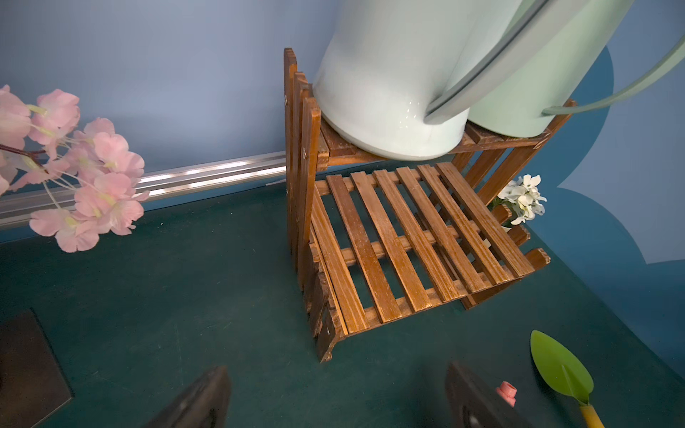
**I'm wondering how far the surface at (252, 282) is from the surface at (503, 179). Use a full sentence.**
The straight-line distance between the surface at (503, 179) and the surface at (252, 282) is 410 millimeters.

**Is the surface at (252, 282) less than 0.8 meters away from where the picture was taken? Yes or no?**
Yes.

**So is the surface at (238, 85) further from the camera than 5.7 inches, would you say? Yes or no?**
Yes.

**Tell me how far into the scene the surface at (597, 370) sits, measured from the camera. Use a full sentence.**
The surface at (597, 370) sits 428 millimeters from the camera.

